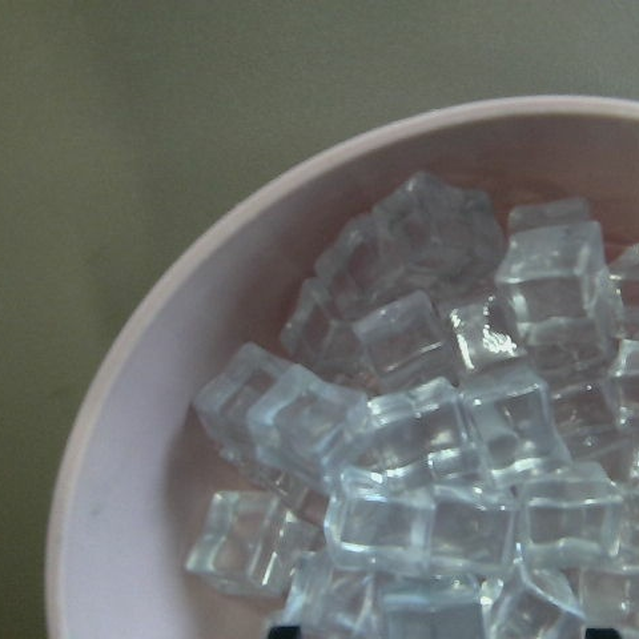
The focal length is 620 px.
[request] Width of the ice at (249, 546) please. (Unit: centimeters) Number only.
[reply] 3
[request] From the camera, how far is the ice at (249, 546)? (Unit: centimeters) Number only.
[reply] 17
